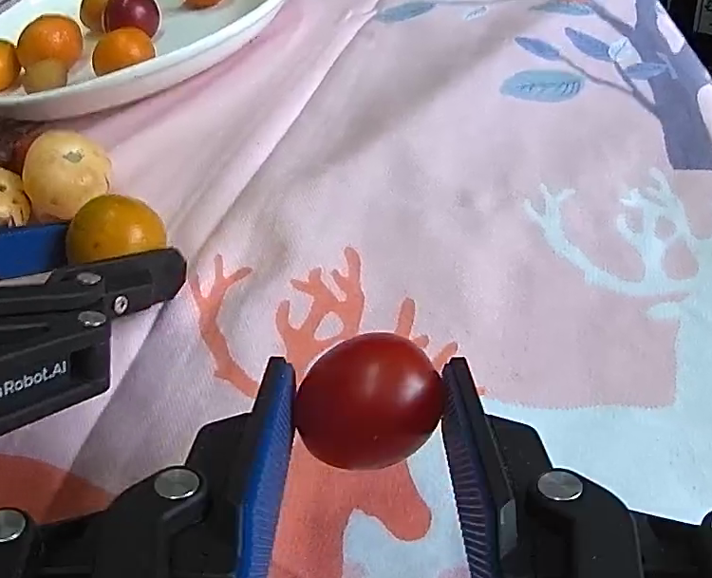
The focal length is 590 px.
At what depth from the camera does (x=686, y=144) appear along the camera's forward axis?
0.228 meters

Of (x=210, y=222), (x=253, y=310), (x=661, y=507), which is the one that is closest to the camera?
(x=661, y=507)

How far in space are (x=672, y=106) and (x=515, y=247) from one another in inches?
4.97

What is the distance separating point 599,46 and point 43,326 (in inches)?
11.98

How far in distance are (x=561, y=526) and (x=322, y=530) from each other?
9.8 centimetres

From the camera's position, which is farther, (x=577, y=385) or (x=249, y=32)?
(x=249, y=32)

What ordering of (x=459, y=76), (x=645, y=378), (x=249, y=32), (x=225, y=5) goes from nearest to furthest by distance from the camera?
(x=645, y=378)
(x=459, y=76)
(x=249, y=32)
(x=225, y=5)

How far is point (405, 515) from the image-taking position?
0.155 m

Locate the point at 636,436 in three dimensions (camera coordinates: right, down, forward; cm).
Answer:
(8.3, 4.6, 15.7)

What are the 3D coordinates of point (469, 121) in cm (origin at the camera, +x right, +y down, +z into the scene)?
(5.2, -7.6, 25.6)

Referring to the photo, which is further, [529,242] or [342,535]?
[529,242]

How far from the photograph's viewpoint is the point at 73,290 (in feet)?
0.462

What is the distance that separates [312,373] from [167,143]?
21.0cm

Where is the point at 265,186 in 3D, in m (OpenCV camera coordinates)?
(-0.039, -0.044, 0.247)

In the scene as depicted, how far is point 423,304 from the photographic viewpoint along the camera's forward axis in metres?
0.201

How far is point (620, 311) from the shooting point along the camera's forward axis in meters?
0.186

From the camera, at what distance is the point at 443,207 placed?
0.745ft

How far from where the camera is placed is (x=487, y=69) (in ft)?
0.910

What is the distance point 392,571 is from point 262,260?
0.123 metres

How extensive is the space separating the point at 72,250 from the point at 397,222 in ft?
0.400

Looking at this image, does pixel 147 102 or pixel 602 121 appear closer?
pixel 602 121

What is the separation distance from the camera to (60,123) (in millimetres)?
309

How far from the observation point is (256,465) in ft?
0.280
